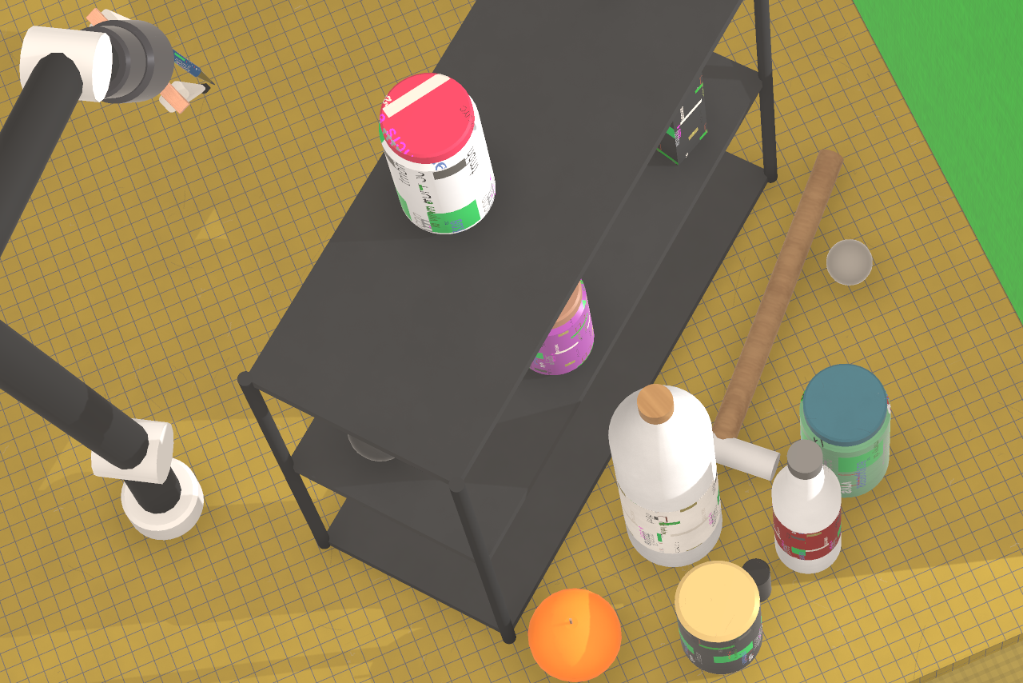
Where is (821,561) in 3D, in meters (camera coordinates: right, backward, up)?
(0.277, -2.865, -0.197)

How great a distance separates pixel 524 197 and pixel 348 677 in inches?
21.34

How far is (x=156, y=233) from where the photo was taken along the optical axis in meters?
3.08

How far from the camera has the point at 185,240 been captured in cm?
307.5

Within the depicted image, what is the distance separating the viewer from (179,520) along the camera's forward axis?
293.4 centimetres

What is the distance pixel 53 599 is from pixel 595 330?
0.58 m

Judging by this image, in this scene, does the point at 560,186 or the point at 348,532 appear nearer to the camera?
the point at 560,186

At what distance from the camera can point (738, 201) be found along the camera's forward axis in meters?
3.02

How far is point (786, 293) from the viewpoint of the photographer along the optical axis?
9.745 ft

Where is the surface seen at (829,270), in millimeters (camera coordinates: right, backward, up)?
(295, -2970, 66)

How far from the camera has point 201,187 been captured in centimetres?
309.4

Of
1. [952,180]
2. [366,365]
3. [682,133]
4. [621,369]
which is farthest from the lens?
[952,180]

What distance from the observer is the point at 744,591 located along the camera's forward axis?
2776mm

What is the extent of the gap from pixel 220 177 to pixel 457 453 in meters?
0.67

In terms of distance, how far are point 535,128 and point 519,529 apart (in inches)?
18.15

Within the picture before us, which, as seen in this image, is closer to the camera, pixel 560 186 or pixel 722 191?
pixel 560 186

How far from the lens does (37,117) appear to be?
2451 mm
